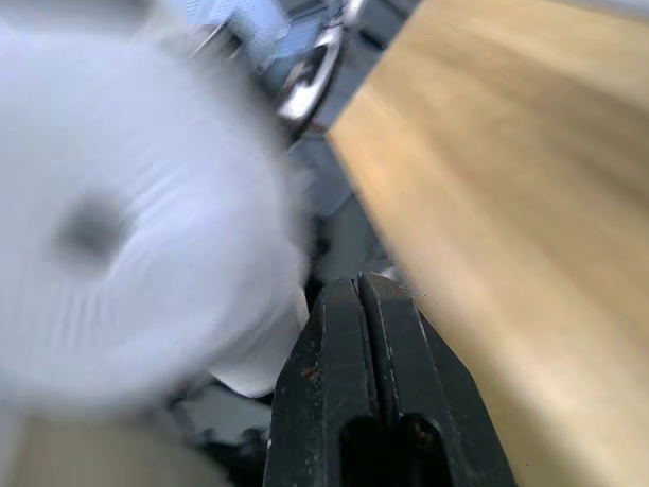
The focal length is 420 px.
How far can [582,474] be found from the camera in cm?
24.8

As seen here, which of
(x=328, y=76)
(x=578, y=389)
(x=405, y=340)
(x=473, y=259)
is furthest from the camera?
(x=328, y=76)

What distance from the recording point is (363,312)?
0.08 meters

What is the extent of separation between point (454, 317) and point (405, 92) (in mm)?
341

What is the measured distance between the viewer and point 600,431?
9.81 inches

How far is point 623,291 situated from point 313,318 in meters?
0.28

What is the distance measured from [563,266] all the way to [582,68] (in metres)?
0.18

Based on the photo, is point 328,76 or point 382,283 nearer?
point 382,283

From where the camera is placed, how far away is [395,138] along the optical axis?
1.778 feet

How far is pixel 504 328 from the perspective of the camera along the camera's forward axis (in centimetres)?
32.1

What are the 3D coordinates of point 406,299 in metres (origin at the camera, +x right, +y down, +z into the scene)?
(0.016, 0.011, 0.078)

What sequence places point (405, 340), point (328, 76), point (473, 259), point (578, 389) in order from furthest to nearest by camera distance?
point (328, 76) → point (473, 259) → point (578, 389) → point (405, 340)

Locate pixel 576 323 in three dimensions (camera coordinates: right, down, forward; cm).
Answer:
(17.4, 5.5, 28.3)

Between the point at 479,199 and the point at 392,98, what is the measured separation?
0.27m

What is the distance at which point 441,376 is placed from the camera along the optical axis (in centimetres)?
6.3

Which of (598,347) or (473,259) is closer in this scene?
(598,347)

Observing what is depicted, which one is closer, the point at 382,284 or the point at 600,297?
the point at 382,284

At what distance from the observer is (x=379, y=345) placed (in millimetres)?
69

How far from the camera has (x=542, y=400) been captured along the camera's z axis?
0.920 ft

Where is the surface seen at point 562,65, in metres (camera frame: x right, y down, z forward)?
(0.216, -0.162, 0.370)

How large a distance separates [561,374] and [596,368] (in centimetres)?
2.2

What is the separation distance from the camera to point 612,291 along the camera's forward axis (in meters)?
0.27

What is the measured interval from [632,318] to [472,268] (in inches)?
5.03
